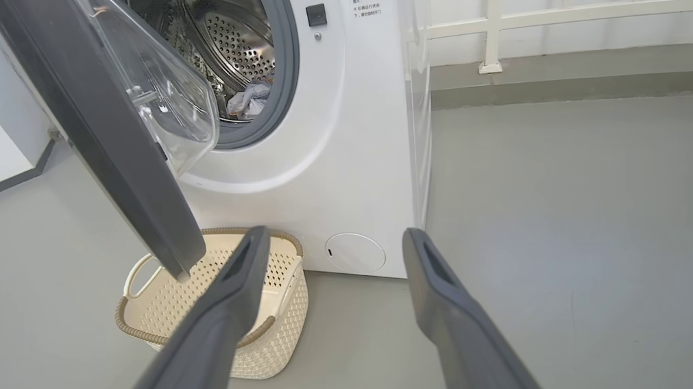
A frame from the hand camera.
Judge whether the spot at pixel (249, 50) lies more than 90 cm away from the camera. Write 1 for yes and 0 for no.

0

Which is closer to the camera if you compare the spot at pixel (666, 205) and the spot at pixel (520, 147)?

The spot at pixel (666, 205)

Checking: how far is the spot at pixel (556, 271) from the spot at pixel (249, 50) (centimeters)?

73.4 cm

